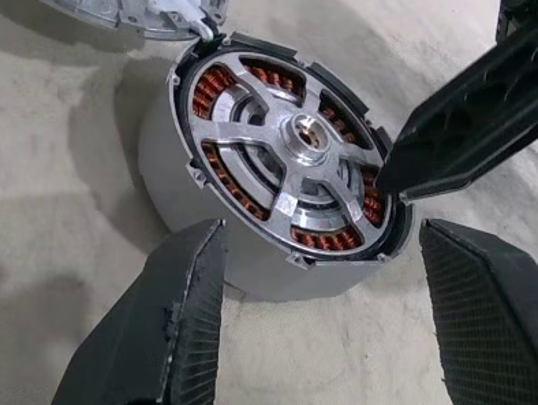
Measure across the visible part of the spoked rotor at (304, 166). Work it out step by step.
Physical size ≈ 7.5 cm
Edges: (203, 65), (378, 240)
Apparent size = √((378 - 203)² + (240 - 65)²) = 247 px
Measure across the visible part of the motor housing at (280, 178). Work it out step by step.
Physical size ≈ 8.1 cm
Edges: (168, 74), (376, 268)
Apparent size = √((376 - 168)² + (268 - 74)²) = 284 px
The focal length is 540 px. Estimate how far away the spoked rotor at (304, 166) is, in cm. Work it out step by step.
Depth = focal length × physical size / apparent size = 540 × 7.5 / 247 = 16.4 cm
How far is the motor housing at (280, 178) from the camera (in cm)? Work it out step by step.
Depth = focal length × physical size / apparent size = 540 × 8.1 / 284 = 15.4 cm
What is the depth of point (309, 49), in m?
0.26
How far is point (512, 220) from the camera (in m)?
0.28
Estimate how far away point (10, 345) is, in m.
0.11
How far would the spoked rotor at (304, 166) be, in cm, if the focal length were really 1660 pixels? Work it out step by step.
Depth = focal length × physical size / apparent size = 1660 × 7.5 / 247 = 50.4 cm
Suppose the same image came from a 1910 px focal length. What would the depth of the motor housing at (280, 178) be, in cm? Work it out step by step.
Depth = focal length × physical size / apparent size = 1910 × 8.1 / 284 = 54.5 cm
